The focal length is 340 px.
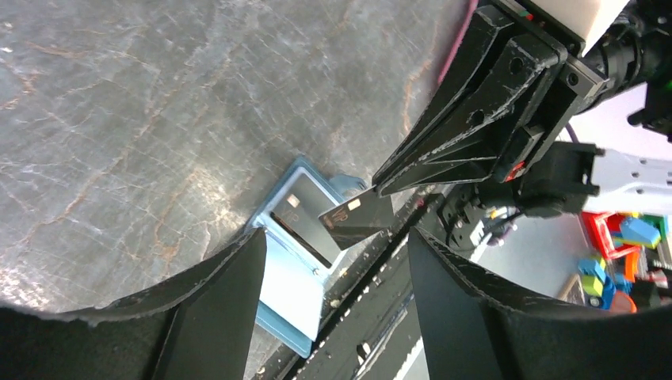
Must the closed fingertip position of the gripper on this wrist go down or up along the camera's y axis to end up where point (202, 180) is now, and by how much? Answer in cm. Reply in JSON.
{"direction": "up", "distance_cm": 2.8}

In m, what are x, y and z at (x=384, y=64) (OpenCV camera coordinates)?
(0.051, -0.150, 0.405)

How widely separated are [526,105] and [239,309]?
17.0 centimetres

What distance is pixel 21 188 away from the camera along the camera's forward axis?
21.6cm

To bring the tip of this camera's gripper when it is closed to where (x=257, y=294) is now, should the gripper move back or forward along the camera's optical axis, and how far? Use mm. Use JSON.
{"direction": "back", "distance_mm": 20}

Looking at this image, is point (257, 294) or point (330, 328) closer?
point (257, 294)

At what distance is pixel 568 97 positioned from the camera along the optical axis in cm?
17.9

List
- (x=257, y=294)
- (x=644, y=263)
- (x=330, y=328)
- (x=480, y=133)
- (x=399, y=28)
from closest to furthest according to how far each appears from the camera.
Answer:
(x=257, y=294)
(x=480, y=133)
(x=330, y=328)
(x=399, y=28)
(x=644, y=263)

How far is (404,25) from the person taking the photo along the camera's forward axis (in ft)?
1.397

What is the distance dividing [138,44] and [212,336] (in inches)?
10.04

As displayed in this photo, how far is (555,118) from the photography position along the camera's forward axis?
7.54 inches

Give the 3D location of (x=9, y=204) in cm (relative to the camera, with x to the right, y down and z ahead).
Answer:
(-20.8, 0.8, 21.3)

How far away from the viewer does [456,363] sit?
3.44 inches

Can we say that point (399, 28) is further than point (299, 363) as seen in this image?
Yes

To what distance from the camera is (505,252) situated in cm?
55.7

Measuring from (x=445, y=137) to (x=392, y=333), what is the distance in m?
0.282

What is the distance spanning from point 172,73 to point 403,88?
0.861ft

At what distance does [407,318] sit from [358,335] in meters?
0.073

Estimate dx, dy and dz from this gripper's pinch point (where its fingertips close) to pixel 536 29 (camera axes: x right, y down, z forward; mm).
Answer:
(97, -97, 15)

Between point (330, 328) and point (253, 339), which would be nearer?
point (253, 339)

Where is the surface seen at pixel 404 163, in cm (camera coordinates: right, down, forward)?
(4.0, -1.8, 21.7)

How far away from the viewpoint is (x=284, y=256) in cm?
30.3

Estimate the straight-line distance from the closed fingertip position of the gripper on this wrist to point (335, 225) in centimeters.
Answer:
9.3

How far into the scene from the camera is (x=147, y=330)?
56mm

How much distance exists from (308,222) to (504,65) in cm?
21.5

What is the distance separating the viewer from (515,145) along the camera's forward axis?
0.673 feet

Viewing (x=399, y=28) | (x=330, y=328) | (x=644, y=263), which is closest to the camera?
(x=330, y=328)
